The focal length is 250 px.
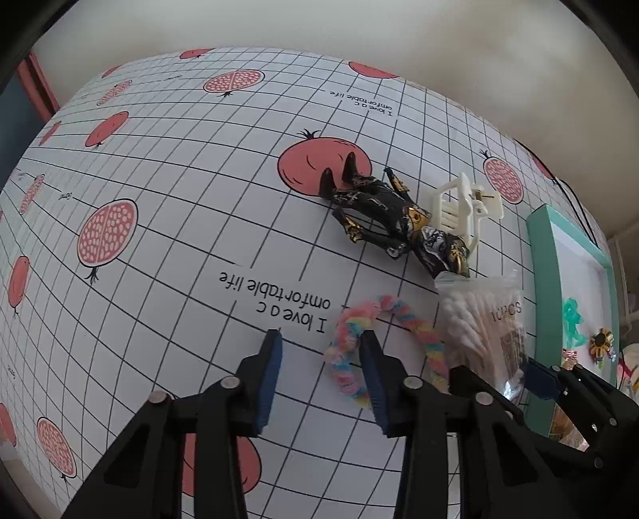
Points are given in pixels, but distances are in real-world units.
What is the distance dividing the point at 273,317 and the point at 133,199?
14.6 centimetres

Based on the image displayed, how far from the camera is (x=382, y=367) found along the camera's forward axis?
8.7 centimetres

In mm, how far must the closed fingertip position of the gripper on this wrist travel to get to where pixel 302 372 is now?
21

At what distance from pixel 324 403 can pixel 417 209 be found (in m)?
0.117

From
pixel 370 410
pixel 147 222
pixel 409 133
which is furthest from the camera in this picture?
pixel 409 133

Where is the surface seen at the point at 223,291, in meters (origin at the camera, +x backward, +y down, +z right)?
(-0.132, 0.010, -0.054)

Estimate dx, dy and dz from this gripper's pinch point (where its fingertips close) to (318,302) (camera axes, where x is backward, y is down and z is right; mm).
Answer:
(-5, -20, 0)

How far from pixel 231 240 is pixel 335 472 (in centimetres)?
15.2

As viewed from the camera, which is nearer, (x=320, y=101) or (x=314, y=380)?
(x=314, y=380)

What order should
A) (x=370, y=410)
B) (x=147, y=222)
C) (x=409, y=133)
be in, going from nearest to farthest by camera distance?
1. (x=370, y=410)
2. (x=147, y=222)
3. (x=409, y=133)

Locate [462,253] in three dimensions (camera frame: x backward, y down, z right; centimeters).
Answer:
(-11.6, -1.1, 7.8)

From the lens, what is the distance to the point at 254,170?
0.160 m

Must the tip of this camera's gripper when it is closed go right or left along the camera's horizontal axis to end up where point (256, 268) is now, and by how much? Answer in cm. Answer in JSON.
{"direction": "left", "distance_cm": 3.5}

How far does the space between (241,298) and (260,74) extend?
0.259 m

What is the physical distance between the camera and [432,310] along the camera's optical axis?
0.459 feet

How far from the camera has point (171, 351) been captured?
0.388 ft

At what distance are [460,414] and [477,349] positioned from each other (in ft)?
0.200

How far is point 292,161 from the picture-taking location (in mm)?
165

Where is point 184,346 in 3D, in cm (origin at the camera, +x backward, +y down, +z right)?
(-12.0, 4.1, -7.6)

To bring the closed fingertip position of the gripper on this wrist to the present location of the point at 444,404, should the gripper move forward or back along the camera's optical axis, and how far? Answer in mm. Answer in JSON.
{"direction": "back", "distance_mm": 66}

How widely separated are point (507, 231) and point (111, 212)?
336mm

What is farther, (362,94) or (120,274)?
(362,94)

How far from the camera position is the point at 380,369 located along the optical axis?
0.086 meters

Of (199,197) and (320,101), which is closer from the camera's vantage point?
(199,197)

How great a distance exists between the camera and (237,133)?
17.2 centimetres

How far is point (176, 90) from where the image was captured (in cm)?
19.5

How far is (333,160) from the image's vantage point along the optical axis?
0.169 meters
